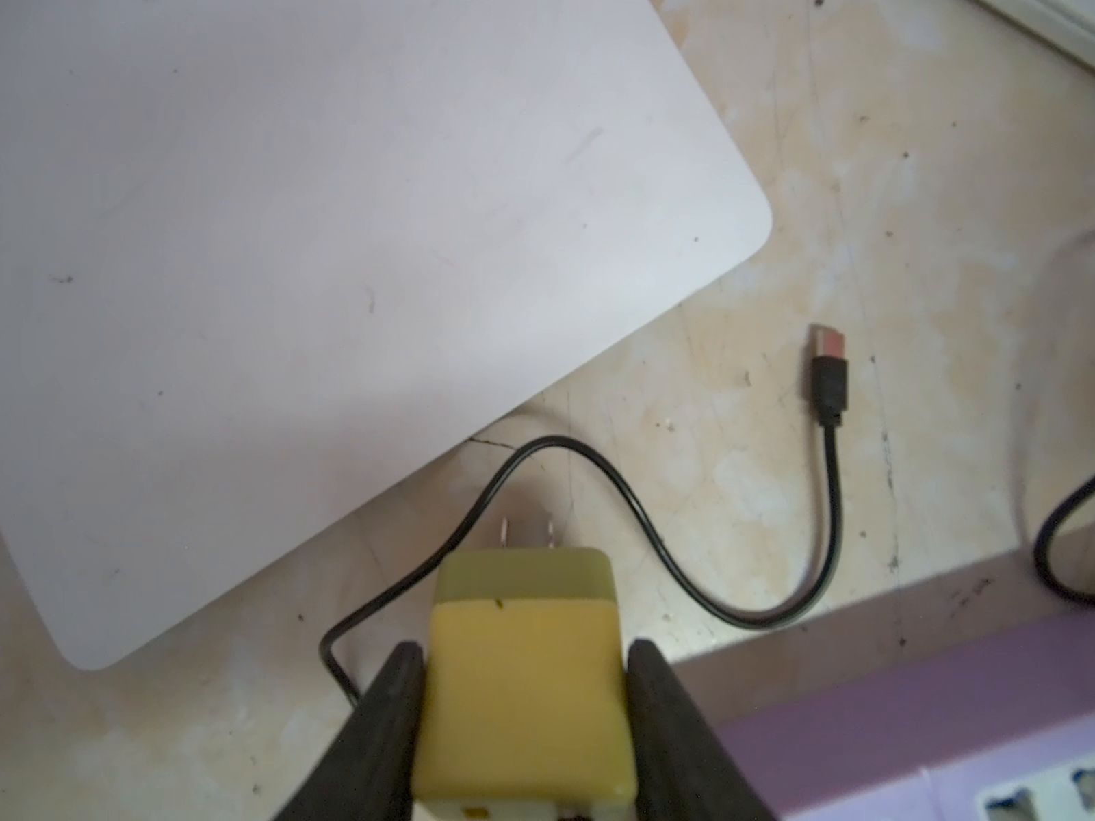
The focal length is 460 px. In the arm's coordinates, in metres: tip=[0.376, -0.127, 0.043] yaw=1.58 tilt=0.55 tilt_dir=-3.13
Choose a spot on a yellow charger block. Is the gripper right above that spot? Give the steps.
Yellow charger block: pixel (525, 742)
Where the gripper would land: (519, 667)
Error right in the picture: about 0.001 m
Error up in the picture: about -0.006 m
Picture right, in the arm's axes = (cos(yaw), sin(yaw)) = (cos(1.58), sin(1.58)) = (-0.009, 1.000)
Picture up, in the arm's axes = (-sin(yaw), cos(yaw)) = (-1.000, -0.009)
Move = error right * picture right + error up * picture up = 0.001 * (-0.009, 1.000) + (-0.006) * (-1.000, -0.009) = (0.006, 0.001) m
New position = tip + move = (0.376, -0.127) + (0.006, 0.001) = (0.382, -0.126) m
Length of the move = sqrt(0.006^2 + 0.001^2) = 0.006 m
Lined up (within 0.02 m)? 0.006 < 0.02, so yes
